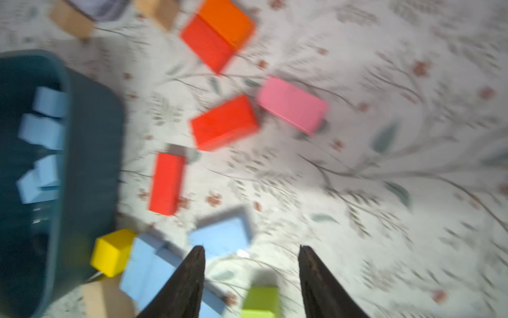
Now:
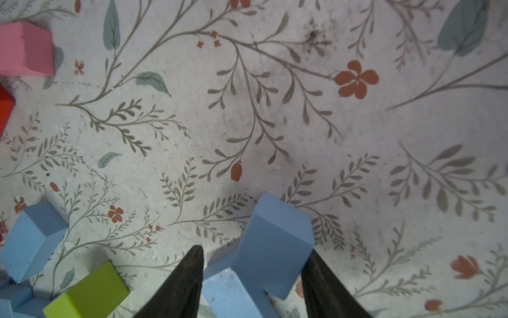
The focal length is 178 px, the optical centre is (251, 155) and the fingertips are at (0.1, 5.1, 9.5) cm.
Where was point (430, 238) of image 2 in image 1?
out of view
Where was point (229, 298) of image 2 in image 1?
out of view
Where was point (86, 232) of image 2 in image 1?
[267, 254]
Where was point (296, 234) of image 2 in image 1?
out of view
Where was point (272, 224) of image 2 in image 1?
out of view
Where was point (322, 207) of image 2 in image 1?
out of view
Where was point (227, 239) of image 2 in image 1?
out of view
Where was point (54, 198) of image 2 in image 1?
[251, 213]
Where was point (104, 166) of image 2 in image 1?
[316, 221]
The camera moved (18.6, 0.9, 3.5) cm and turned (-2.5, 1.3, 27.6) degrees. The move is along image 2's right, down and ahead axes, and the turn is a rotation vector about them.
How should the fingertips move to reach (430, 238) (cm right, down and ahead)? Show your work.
In image 1: out of view, so can't triangulate
Estimated depth ≈ 9.3 cm
Right of the camera ≈ 9.3 cm
Down from the camera ≈ 4.1 cm
Offset = (right, down, depth) - fingertips = (9.3, 4.1, 9.3) - (0.1, 5.1, 9.5) = (9.2, -1.0, -0.2) cm
Between the fingers? no
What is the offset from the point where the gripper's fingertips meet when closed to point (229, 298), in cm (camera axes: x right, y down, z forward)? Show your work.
In image 1: out of view, so can't triangulate
Estimated depth ≈ 10.6 cm
Right of the camera ≈ -1.4 cm
Down from the camera ≈ 7.9 cm
Offset = (right, down, depth) - fingertips = (-1.4, 7.9, 10.6) - (0.1, 5.1, 9.5) = (-1.5, 2.8, 1.1) cm
Between the fingers? no
